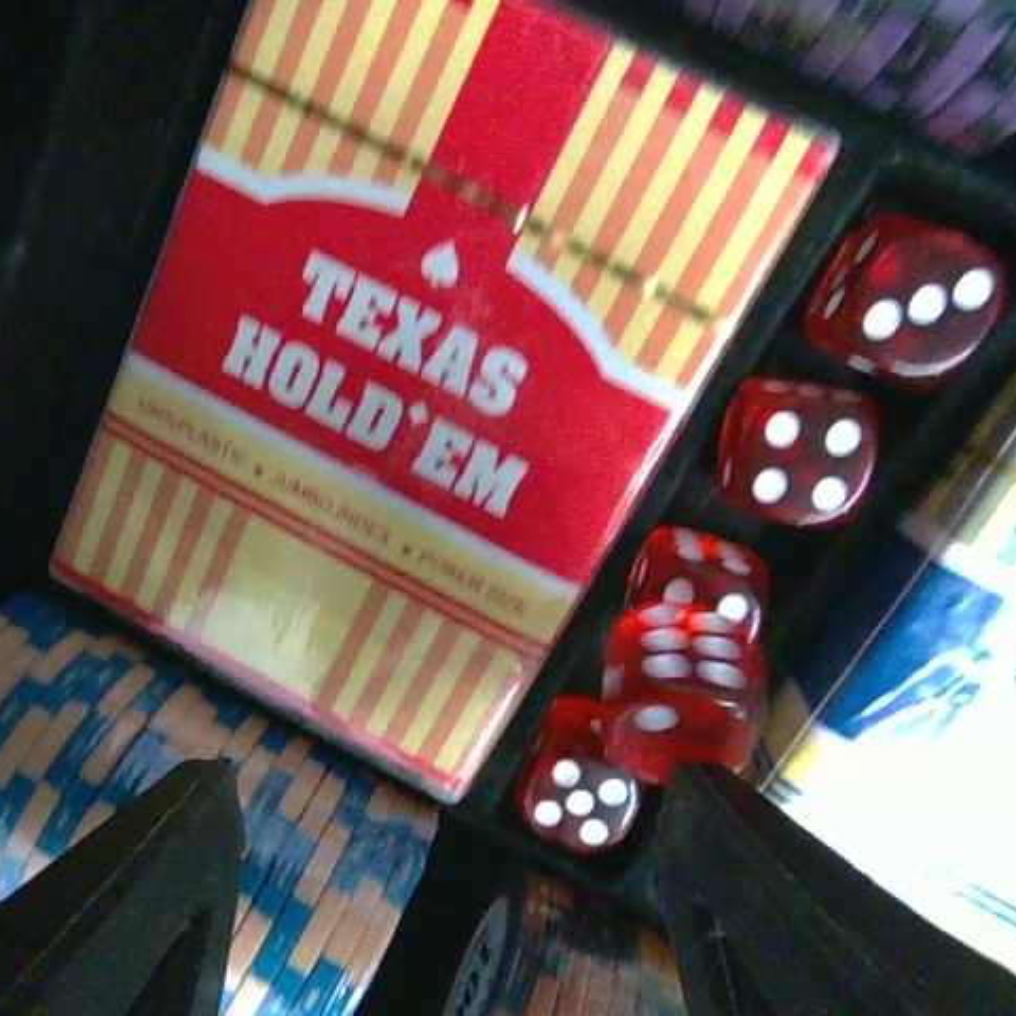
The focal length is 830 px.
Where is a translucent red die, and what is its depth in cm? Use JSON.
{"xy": [796, 443], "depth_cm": 9.8}
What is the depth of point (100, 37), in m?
0.084
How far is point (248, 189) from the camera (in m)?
0.096
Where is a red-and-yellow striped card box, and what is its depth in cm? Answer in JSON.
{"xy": [477, 238], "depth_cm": 9.3}
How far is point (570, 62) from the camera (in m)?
0.087
